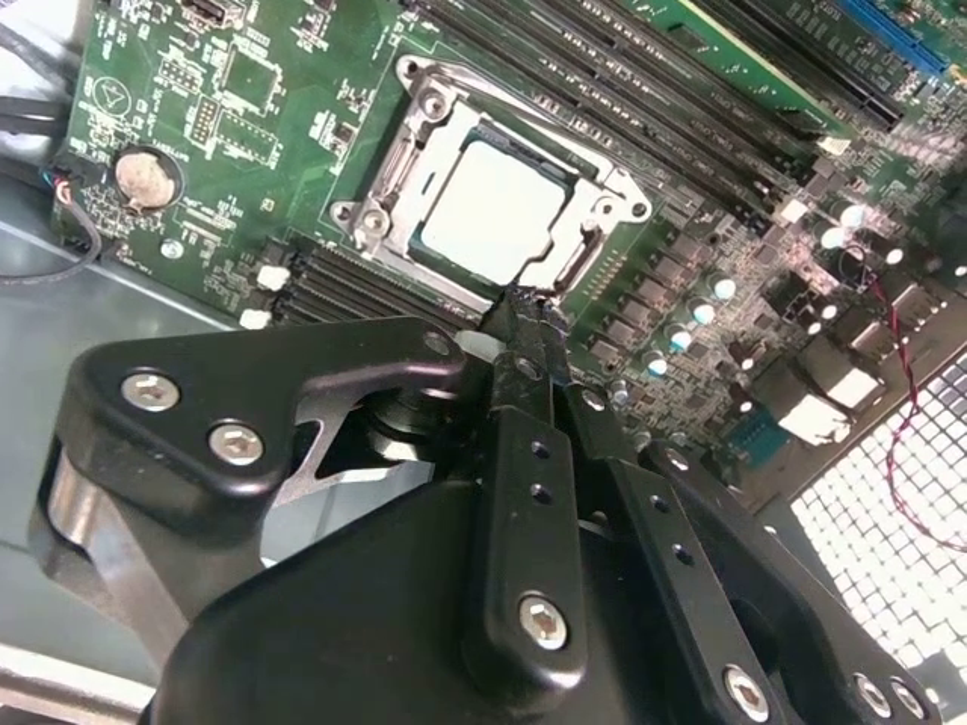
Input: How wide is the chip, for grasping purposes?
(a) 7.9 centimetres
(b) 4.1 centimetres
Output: (b) 4.1 centimetres
